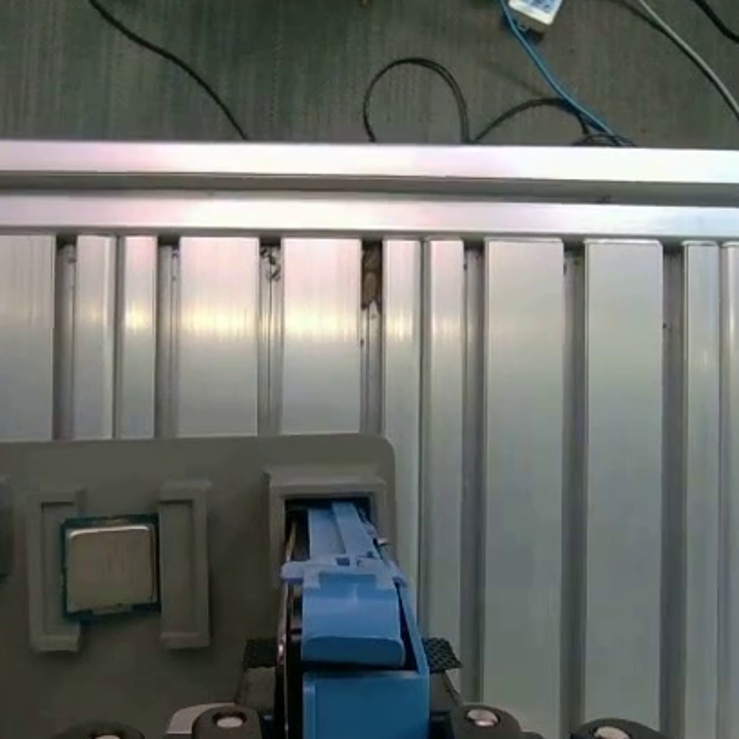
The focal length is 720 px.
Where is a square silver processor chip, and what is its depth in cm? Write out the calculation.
Location: (109, 556)
Edge pixels: (110, 520), (110, 613)
Apparent size = 613 − 520 = 93 px
Real size ≈ 3.4 cm
Distance = focal length × real size / apparent size = 720 × 3.4 / 93 = 26.3 cm
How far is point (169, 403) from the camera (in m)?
0.282
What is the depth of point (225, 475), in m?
0.270
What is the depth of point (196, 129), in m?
1.138
